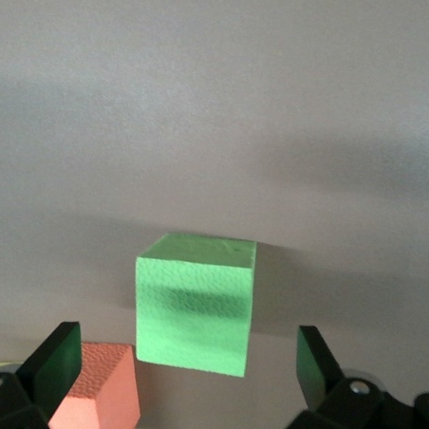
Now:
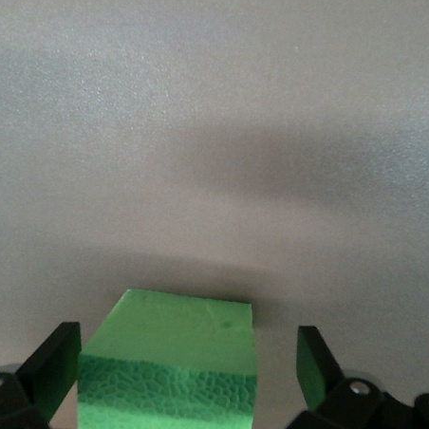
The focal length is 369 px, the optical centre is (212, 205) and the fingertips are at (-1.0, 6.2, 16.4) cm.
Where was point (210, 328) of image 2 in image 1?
[224, 251]
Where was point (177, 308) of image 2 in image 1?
[201, 242]
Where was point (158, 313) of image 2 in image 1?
[188, 243]
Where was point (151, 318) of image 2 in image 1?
[183, 245]
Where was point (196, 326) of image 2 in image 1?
[214, 250]
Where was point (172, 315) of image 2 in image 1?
[197, 244]
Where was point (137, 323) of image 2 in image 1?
[173, 247]
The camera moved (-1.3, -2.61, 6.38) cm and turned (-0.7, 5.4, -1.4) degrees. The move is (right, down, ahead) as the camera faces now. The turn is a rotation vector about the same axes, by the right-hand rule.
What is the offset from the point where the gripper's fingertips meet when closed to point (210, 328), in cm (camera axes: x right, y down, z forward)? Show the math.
Match in image 1: (224, 251)
Lens distortion: small
Without the rotation = (224, 251) rotated by (0.7, -5.4, 1.4) degrees = (188, 246)
Shift in y = 246 - 328 = -82 px
Pixels from centre = 246 - 205 = 41 px
Depth = (focal length · move down - pixels from centre · move ahead) / shift = (369 · (-2.61) - 41 · 6.38) / (-82) = (-963.09 - 261.58) / (-82) = -1224.67 / (-82) = 14.9 cm
Right of the camera = (x - centre x) · depth / focal length = (210 - 212) · 14.9 / 369 = -0.1 cm
Down from the camera = (y - centre y) · depth / focal length = (328 - 205) · 14.9 / 369 = 5.0 cm
Offset = (right, down, depth) - fingertips = (-0.1, 5.0, 14.9) - (-1.0, 6.2, 16.4) = (0.9, -1.2, -1.5) cm
Between the fingers? maybe
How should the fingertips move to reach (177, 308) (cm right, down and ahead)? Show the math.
Match in image 1: (201, 242)
Lens distortion: small
Without the rotation = (201, 242) rotated by (0.7, -5.4, 1.4) degrees = (165, 237)
Shift in y = 237 - 308 = -71 px
Pixels from centre = 237 - 205 = 32 px
Depth = (focal length · move down - pixels from centre · move ahead) / shift = (369 · (-2.61) - 32 · 6.38) / (-71) = (-963.09 - 204.16) / (-71) = -1167.25 / (-71) = 16.4 cm
Right of the camera = (x - centre x) · depth / focal length = (177 - 212) · 16.4 / 369 = -1.6 cm
Down from the camera = (y - centre y) · depth / focal length = (308 - 205) · 16.4 / 369 = 4.6 cm
Offset = (right, down, depth) - fingertips = (-1.6, 4.6, 16.4) - (-1.0, 6.2, 16.4) = (-0.6, -1.6, 0.0) cm
Between the fingers? maybe
